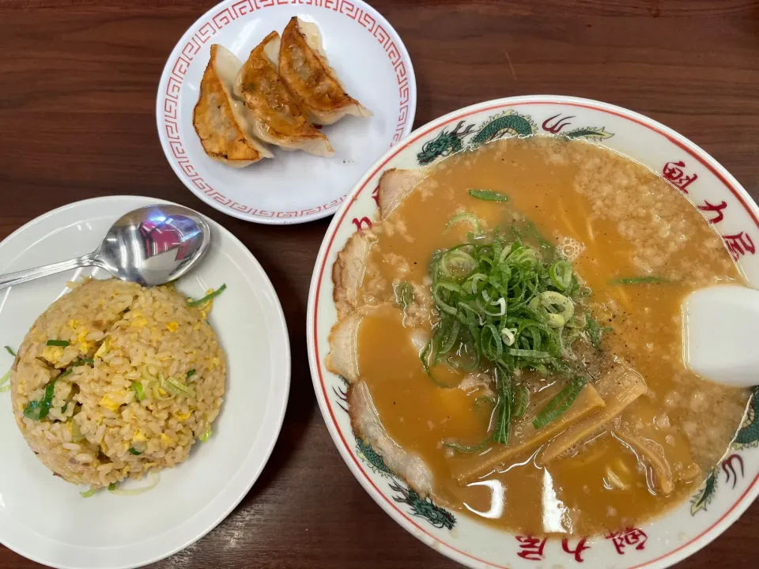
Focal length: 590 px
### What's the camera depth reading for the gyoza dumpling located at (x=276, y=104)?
34.0 cm

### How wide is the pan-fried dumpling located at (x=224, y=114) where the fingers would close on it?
3.1 cm

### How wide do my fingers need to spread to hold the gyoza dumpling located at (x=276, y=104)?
2.8 cm

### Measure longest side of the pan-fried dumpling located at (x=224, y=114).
7.0 cm

